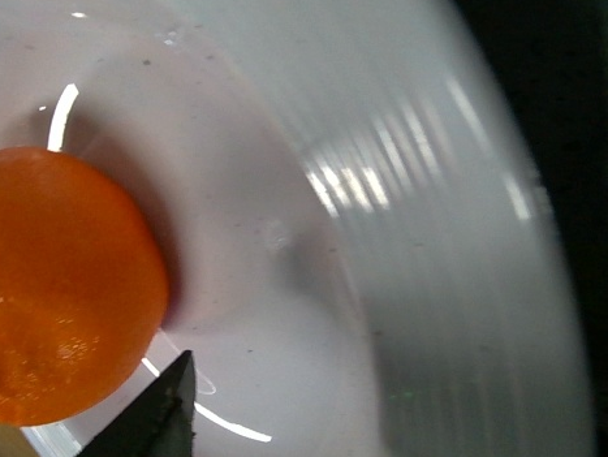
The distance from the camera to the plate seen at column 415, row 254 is 2.8 in.
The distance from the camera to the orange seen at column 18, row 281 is 4.4 in.
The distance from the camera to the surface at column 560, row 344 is 2.4 in.
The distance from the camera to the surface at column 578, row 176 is 3.1 in.
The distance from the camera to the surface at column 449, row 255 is 2.6 in.
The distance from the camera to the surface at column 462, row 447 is 3.0 in.
